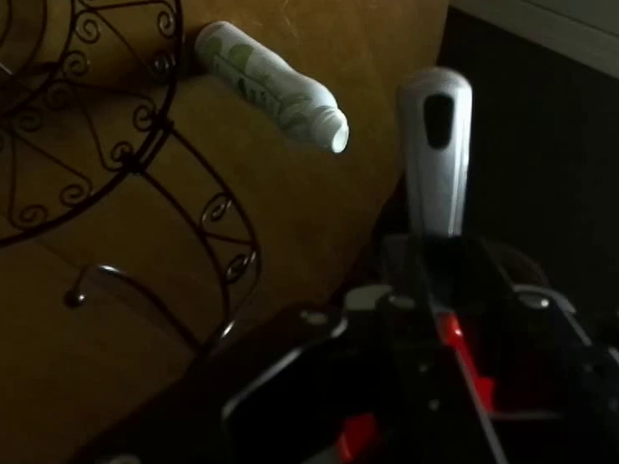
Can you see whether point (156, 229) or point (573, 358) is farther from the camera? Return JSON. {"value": "point (156, 229)"}
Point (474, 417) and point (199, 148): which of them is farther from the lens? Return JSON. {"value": "point (199, 148)"}
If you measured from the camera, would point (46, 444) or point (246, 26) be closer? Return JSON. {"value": "point (246, 26)"}
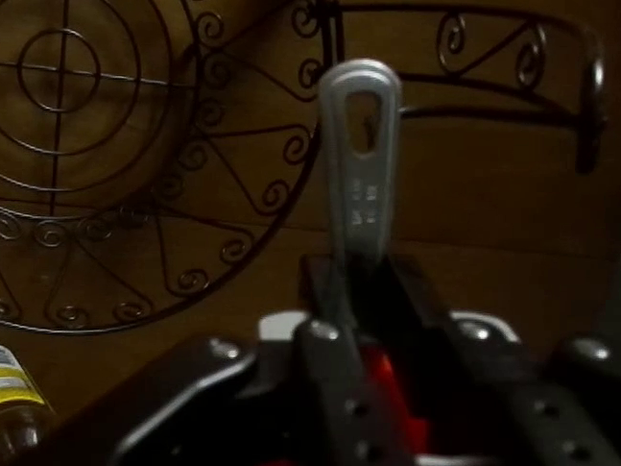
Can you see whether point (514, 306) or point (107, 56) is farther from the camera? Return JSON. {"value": "point (514, 306)"}
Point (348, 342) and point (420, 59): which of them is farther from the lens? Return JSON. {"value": "point (420, 59)"}
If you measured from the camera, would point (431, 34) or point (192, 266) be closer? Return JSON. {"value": "point (192, 266)"}
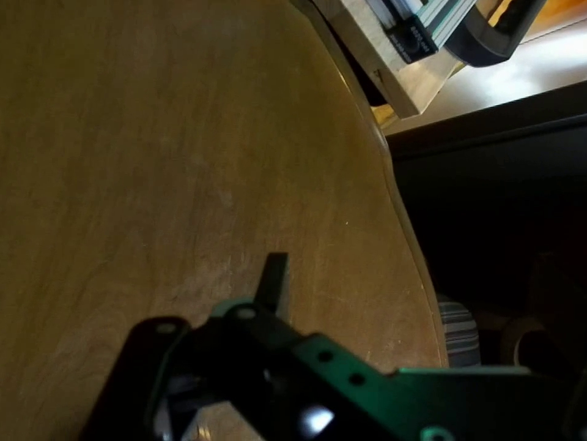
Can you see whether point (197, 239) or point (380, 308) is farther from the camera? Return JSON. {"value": "point (380, 308)"}
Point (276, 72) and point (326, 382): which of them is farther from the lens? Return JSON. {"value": "point (276, 72)"}
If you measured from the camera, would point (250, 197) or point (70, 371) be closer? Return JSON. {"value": "point (70, 371)"}
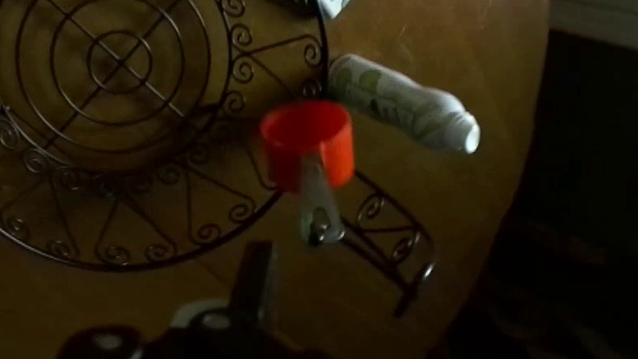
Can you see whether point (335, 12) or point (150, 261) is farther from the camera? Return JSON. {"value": "point (335, 12)"}
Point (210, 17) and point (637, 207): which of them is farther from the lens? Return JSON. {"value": "point (637, 207)"}
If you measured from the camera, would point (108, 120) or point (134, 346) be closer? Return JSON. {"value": "point (134, 346)"}
